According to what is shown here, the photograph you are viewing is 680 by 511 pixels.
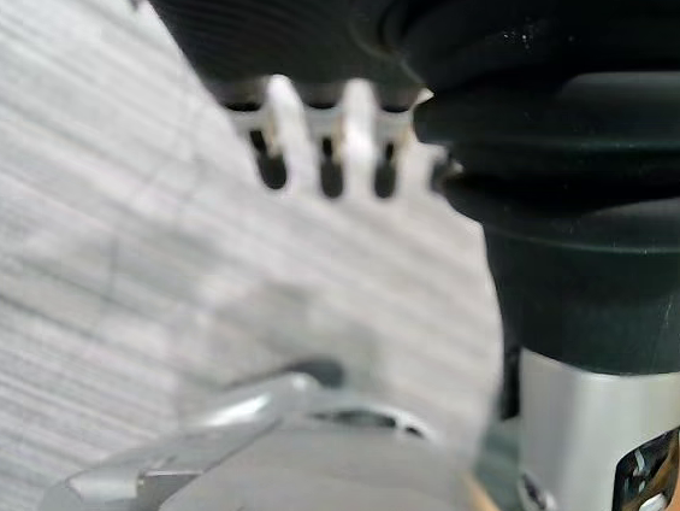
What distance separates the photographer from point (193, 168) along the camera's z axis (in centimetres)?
56.4

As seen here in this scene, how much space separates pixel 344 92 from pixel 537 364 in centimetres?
9.1

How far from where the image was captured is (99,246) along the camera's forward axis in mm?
493

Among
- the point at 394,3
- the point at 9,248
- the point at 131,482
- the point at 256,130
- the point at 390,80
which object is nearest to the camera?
the point at 394,3

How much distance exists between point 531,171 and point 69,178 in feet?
1.97

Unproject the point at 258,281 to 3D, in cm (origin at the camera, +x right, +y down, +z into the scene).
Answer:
(-12.4, 4.0, 55.5)

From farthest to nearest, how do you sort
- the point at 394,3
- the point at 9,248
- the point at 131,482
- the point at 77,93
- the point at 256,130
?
the point at 77,93
the point at 9,248
the point at 131,482
the point at 256,130
the point at 394,3

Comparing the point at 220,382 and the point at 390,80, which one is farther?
the point at 220,382

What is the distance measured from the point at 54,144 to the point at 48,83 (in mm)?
93

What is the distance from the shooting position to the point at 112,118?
21.27 inches

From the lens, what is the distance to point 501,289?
2.77 inches

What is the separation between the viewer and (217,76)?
0.10m

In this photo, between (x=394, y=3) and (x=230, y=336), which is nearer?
(x=394, y=3)

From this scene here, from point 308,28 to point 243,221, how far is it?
511 millimetres

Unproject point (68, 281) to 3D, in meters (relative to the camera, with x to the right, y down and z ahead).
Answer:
(-0.349, 0.034, 0.470)

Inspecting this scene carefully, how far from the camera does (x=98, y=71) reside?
21.67 inches

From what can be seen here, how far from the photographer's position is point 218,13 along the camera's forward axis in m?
0.08

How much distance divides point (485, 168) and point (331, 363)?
0.53m

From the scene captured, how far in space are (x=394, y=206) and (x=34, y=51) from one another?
590 mm

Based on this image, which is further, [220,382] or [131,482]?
[220,382]

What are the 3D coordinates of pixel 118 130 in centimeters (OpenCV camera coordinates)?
(-32.1, -18.0, 53.9)

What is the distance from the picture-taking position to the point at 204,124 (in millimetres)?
587

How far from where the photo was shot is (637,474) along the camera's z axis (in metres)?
0.07
